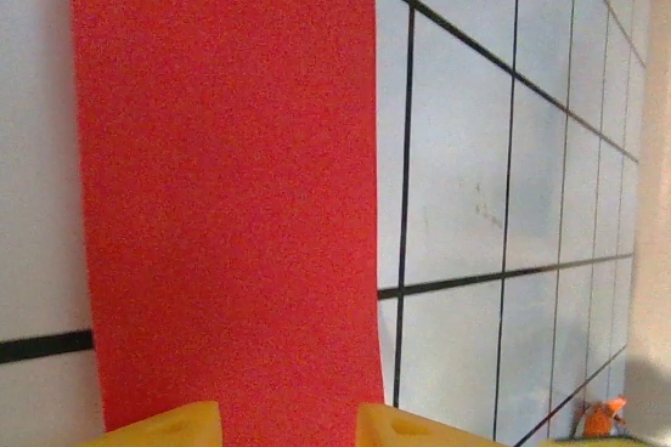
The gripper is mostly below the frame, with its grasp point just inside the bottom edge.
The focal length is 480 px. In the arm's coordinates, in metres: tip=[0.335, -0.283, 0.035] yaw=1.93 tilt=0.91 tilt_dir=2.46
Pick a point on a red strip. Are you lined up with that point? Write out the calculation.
Red strip: pixel (226, 68)
Where the gripper would land, going straight down: (213, 398)
Gap right in the picture ≈ 0.004 m
Gap up in the picture ≈ 0.074 m
Picture right, in the arm's axes = (cos(yaw), sin(yaw)) = (cos(1.93), sin(1.93)) = (-0.352, 0.936)
Picture up, in the arm's axes = (-sin(yaw), cos(yaw)) = (-0.936, -0.352)
Move = gap right × picture right + gap up × picture up = 0.004 × (-0.352, 0.936) + 0.074 × (-0.936, -0.352) = (-0.071, -0.022) m
Goal = tip + move = (0.335, -0.283) + (-0.071, -0.022) = (0.264, -0.305) m
Distance to move = √((-0.071)² + (-0.022)²) = 0.074 m
Lined up (within 0.02 m)? 0.074 ≥ 0.02, so no
